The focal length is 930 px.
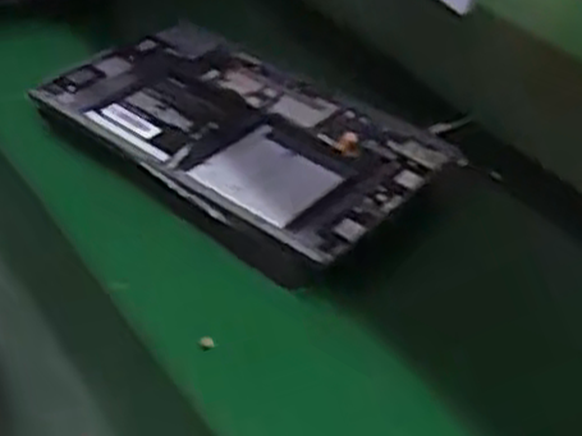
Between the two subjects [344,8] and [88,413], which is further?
[344,8]

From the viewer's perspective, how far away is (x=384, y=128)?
2.154 feet

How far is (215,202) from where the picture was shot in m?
0.566

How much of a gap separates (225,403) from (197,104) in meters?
0.242

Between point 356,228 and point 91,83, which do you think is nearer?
point 356,228

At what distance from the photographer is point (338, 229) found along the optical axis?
56.4 centimetres

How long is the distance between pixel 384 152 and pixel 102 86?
203 mm

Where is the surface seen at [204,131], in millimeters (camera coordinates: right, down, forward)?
(-58, -58, 621)

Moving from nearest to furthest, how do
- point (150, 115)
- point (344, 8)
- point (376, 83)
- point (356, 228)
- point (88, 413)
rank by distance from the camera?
point (88, 413) → point (356, 228) → point (150, 115) → point (376, 83) → point (344, 8)

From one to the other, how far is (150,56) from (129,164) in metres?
0.125

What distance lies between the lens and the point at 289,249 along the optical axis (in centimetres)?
54.8

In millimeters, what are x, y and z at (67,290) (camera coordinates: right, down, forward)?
(-128, 42, 526)

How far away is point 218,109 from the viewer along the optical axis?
658 millimetres

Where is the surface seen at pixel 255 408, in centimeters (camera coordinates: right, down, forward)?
(-1.9, 10.0, 49.8)

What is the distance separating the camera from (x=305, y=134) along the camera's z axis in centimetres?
64.3

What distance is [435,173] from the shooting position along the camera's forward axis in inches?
24.83

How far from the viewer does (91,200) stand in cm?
58.4

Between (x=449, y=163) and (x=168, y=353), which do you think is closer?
(x=168, y=353)

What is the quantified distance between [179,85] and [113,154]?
0.311ft

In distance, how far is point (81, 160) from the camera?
60.6 centimetres

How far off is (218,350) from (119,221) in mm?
113

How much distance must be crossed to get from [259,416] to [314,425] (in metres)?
0.029

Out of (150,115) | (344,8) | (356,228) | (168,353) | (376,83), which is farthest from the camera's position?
(344,8)
